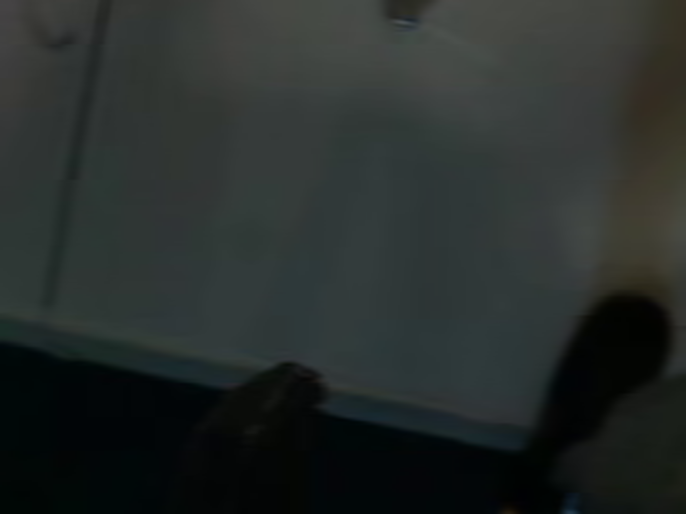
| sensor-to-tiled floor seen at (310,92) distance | 0.606 m. |
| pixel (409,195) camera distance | 0.605 m. |
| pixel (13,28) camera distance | 0.623 m. |
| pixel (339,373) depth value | 0.618 m. |
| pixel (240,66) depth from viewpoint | 0.611 m. |
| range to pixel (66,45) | 0.621 m. |
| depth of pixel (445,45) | 0.593 m. |
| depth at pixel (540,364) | 0.606 m. |
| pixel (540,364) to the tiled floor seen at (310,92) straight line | 0.251 m. |
